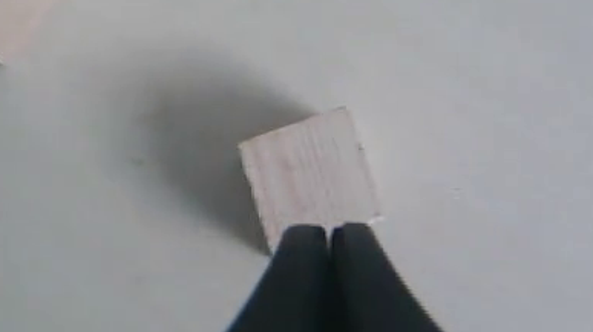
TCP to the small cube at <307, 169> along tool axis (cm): 17.7
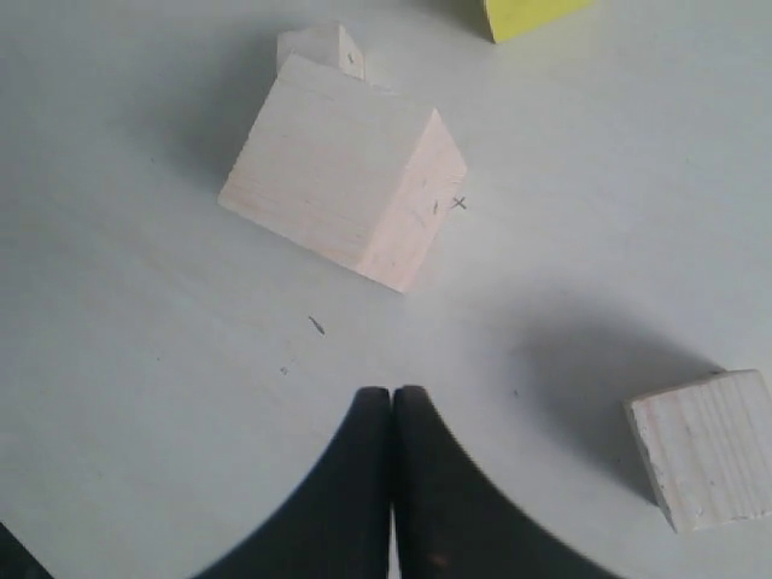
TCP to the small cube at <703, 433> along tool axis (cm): 8.9
